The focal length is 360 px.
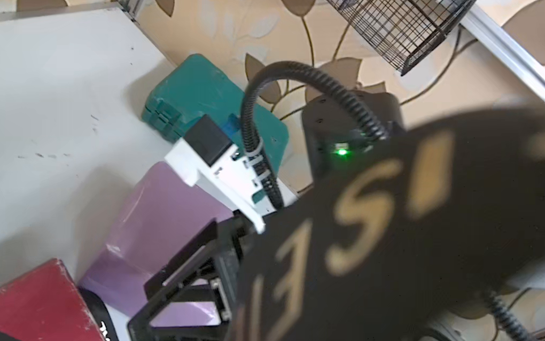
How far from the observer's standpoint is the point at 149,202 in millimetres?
401

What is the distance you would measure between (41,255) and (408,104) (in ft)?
1.888

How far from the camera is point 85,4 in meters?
0.647

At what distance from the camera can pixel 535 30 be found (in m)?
0.509

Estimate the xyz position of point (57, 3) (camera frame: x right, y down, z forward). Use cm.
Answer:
(-38.8, -28.3, 59.7)

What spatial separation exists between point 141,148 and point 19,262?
0.210 m

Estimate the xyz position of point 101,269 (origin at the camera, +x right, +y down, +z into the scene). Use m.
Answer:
(-0.171, 0.089, 0.367)

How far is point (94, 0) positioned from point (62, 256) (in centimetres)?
50.1

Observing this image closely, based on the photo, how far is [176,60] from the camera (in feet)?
2.546

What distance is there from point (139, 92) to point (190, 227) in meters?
0.286

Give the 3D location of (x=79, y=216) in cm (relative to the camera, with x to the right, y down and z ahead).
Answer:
(-22.9, 4.8, 42.7)

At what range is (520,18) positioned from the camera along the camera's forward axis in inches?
20.03

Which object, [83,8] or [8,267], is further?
[83,8]

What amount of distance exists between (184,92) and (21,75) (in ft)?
0.748

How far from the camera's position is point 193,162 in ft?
0.880

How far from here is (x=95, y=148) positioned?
48.6cm

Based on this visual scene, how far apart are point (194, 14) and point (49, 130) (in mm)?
386

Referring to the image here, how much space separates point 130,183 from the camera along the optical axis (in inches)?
19.36

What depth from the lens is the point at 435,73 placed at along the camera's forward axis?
591 mm
